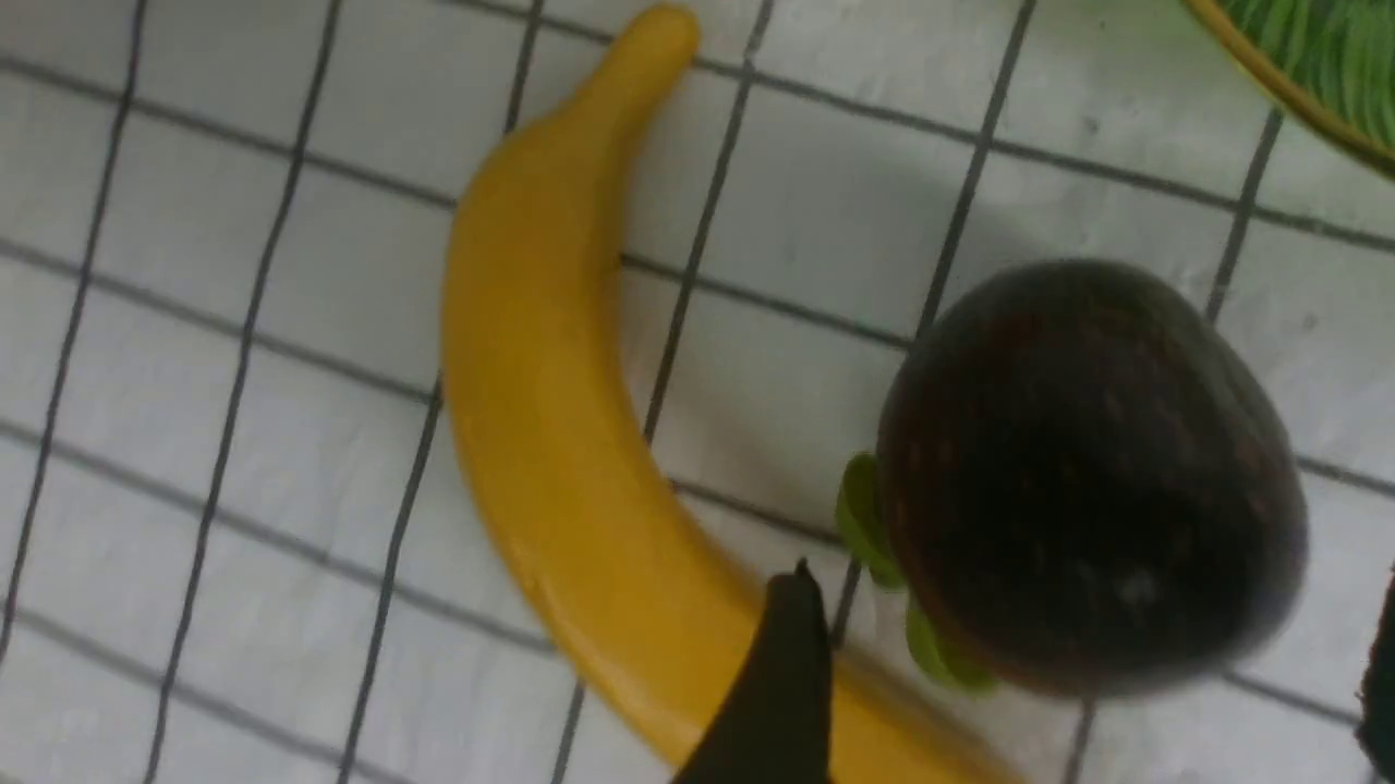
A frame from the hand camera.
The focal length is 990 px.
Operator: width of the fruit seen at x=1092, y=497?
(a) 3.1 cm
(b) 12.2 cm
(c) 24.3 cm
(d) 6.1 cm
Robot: (d)
